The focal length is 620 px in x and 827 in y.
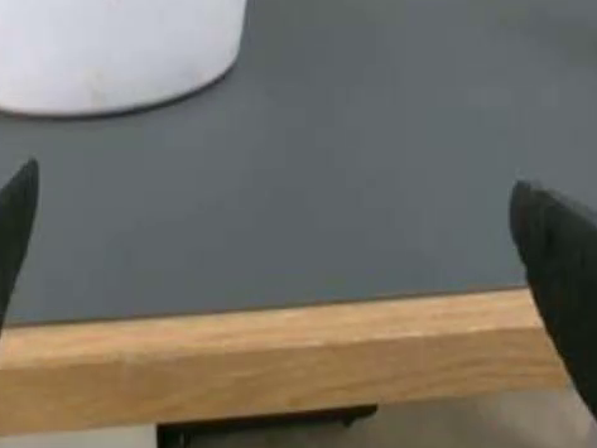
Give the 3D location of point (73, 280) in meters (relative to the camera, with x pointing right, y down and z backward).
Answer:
(-0.086, 0.016, -0.228)

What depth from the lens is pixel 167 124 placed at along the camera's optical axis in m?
0.33

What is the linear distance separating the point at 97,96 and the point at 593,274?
0.880 ft

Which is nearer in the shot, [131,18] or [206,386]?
[206,386]

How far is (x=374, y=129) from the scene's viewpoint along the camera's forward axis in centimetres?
34.2

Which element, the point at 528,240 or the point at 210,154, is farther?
the point at 210,154

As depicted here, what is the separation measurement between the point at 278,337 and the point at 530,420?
1258 mm

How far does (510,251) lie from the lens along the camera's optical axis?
0.870ft

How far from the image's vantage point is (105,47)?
30.8 centimetres

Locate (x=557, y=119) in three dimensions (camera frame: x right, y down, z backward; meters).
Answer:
(0.145, -0.045, -0.367)

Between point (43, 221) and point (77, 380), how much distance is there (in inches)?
2.67

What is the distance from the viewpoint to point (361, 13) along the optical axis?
1.667 feet

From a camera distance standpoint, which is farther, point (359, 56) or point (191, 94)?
point (359, 56)

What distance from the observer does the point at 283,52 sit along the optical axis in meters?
0.43

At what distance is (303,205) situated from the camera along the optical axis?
0.922 feet

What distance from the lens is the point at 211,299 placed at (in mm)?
228

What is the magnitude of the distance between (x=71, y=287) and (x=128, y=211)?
47 mm
